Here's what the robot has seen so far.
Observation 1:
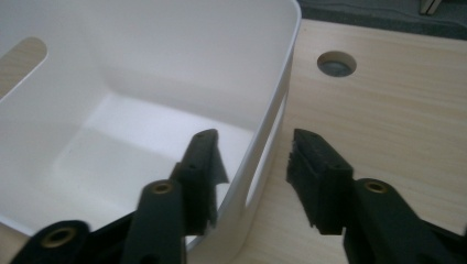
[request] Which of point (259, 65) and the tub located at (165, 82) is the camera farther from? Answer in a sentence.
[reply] As for point (259, 65) and the tub located at (165, 82), the farther away is the tub located at (165, 82).
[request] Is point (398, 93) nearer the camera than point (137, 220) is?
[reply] no
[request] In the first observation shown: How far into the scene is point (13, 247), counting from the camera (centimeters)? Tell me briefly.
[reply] Point (13, 247) appears at a camera distance of 23.8 centimeters.
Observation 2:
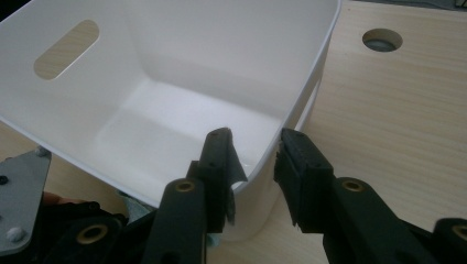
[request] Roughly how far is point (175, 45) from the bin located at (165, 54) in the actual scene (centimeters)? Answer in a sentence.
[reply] The 3D distance between point (175, 45) and the bin located at (165, 54) comes to 2.1 centimeters.
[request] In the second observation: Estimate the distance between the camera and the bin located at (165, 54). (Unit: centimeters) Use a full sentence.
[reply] The distance between the camera and the bin located at (165, 54) comes out to 29.9 centimeters.
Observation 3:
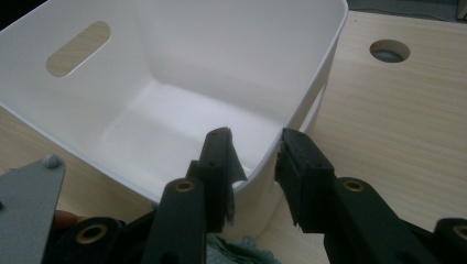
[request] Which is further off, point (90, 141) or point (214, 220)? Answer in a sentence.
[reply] When point (90, 141) and point (214, 220) are compared by camera distance, the farther is point (90, 141).
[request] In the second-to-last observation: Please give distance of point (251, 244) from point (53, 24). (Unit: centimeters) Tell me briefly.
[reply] The distance from point (251, 244) to point (53, 24) is 27.6 centimeters.
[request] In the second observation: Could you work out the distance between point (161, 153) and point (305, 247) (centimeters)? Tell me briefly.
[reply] The straight-line distance between point (161, 153) and point (305, 247) is 17.7 centimeters.
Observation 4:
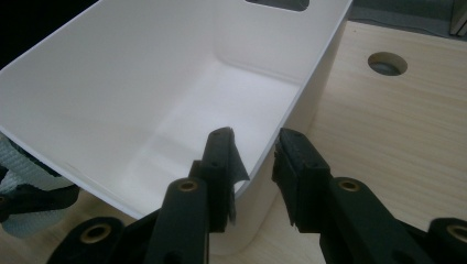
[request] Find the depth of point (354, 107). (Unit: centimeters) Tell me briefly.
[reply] In camera coordinates, point (354, 107) has a depth of 28.8 centimeters.
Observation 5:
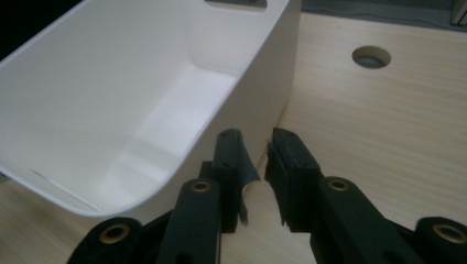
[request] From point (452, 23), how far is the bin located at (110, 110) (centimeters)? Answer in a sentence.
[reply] The straight-line distance between point (452, 23) and the bin located at (110, 110) is 156.6 centimeters.
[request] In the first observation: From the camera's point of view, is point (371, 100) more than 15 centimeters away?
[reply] yes
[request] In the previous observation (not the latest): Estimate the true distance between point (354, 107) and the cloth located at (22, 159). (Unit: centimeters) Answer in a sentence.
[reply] The straight-line distance between point (354, 107) and the cloth located at (22, 159) is 32.4 centimeters.
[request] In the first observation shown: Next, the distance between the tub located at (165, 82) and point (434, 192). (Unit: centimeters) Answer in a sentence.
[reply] The distance of the tub located at (165, 82) from point (434, 192) is about 29.6 centimeters.
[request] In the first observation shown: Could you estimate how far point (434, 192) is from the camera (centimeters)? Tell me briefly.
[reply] The z-distance from the camera to point (434, 192) is 21.8 centimeters.
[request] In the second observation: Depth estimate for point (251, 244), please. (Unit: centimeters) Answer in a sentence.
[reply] Seen from the camera, point (251, 244) lies at a depth of 21.8 centimeters.
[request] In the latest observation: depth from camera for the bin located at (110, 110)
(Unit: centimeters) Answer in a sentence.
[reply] In camera coordinates, the bin located at (110, 110) has a depth of 27.0 centimeters.
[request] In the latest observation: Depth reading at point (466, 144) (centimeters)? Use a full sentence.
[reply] The distance between the camera and point (466, 144) comes out to 24.1 centimeters.
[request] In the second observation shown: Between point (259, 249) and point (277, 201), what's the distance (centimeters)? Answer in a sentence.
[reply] In the real scene, point (259, 249) and point (277, 201) are separated by 4.6 centimeters, point to point.
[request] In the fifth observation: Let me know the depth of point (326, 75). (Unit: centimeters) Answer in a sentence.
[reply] Seen from the camera, point (326, 75) lies at a depth of 32.0 centimeters.
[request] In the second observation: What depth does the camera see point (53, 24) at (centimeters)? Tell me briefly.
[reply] The distance from the camera to point (53, 24) is 22.3 centimeters.
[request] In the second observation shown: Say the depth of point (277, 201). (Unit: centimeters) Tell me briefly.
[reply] Point (277, 201) has a depth from the camera of 23.3 centimeters.
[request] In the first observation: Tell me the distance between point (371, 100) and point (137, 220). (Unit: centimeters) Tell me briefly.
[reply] distance from point (371, 100) to point (137, 220) is roughly 29.2 centimeters
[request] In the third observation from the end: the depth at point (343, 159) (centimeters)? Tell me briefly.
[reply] Point (343, 159) sits 25.1 centimeters from the camera.
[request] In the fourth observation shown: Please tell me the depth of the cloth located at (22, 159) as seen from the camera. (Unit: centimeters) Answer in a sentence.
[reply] Relative to the camera, the cloth located at (22, 159) sits at a depth of 16.9 centimeters.
